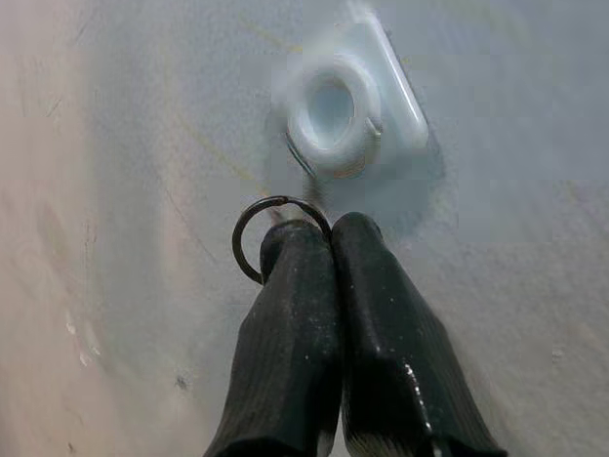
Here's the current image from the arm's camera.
Query: Distance of pixel <146, 414> from camera < 40 cm? Answer yes or no.
Result: yes
Query: Camera-to-pixel <13, 143> range? A rough figure will do. Tell me briefly.
Result: About 33 cm.
Query: Camera-to-pixel <472, 242> range? A rough figure will do. Tell me briefly.
Result: Maybe 9 cm.
